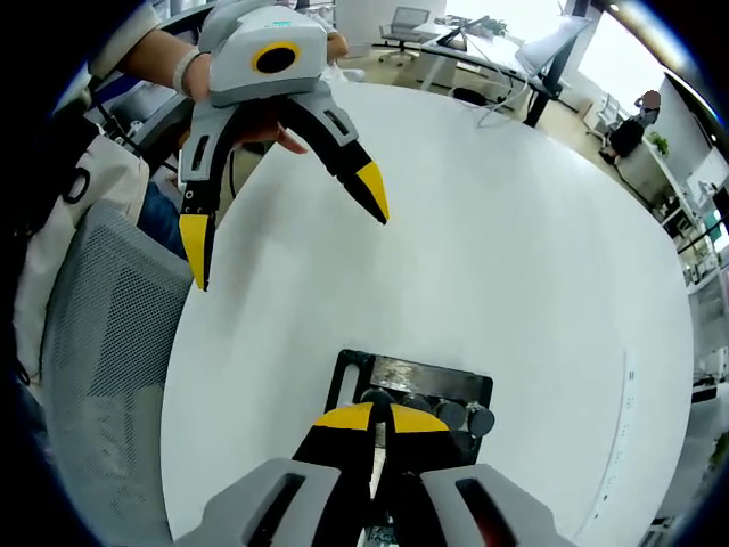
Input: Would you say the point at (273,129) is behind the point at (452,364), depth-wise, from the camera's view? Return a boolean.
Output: False
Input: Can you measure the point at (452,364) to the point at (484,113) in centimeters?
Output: 48.4 centimetres.
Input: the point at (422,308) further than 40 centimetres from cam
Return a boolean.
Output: False
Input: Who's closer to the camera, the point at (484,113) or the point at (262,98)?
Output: The point at (262,98).
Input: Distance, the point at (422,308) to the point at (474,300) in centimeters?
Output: 5.4 centimetres.
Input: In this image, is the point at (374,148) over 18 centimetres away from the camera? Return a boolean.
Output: True
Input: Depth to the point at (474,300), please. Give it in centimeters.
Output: 21.9 centimetres.
